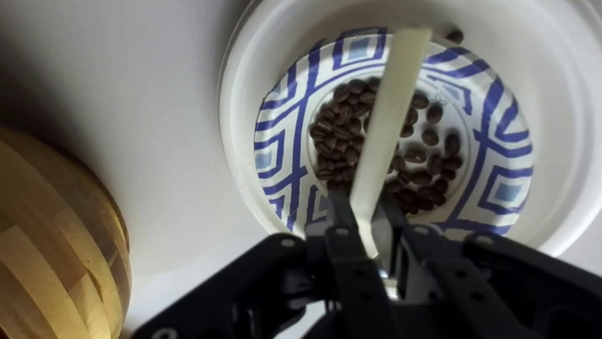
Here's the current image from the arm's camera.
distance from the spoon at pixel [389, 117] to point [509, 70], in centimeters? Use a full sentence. distance from the spoon at pixel [389, 117] to point [509, 70] is roughly 9 cm
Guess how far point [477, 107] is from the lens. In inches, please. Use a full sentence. The camera sees point [477, 107] at a depth of 7 in.
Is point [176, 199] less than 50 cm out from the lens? yes
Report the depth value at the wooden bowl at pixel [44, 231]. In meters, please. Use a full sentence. Looking through the camera, the wooden bowl at pixel [44, 231] is about 0.24 m away.
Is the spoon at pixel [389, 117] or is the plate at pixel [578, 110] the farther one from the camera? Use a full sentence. Between the spoon at pixel [389, 117] and the plate at pixel [578, 110], the greater distance from the camera belongs to the plate.
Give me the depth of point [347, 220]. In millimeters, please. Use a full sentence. Point [347, 220] has a depth from the camera of 139 mm.
